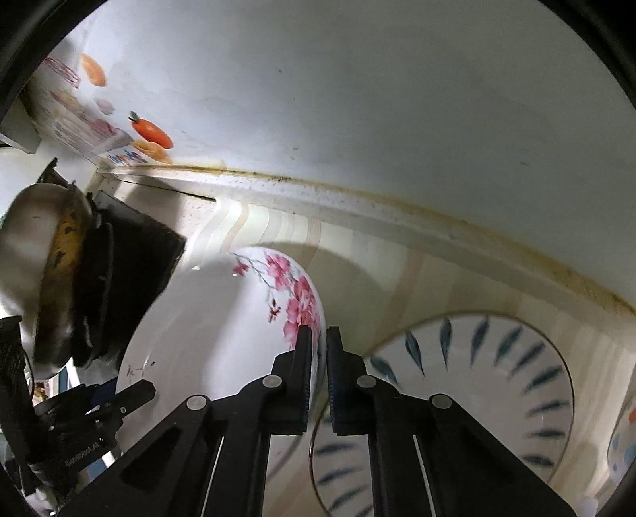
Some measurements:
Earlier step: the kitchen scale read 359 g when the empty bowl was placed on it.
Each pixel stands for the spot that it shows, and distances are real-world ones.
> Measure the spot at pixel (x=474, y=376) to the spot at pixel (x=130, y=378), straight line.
about 29 centimetres
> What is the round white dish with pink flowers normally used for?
Serving food.
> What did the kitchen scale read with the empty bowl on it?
The scale read 359 g.
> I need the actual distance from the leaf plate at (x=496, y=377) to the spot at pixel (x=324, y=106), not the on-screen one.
about 20 centimetres
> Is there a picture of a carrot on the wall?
Yes, there is.
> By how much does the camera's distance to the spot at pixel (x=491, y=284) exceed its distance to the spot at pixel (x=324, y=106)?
about 5 centimetres
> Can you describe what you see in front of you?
Black gripper fingers reach toward white plates, one with pink flowers and one with blue-grey leaf marks, on a striped surface beside a stained pale wall, with a metal pan at the left.
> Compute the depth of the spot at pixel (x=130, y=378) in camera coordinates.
about 16 centimetres
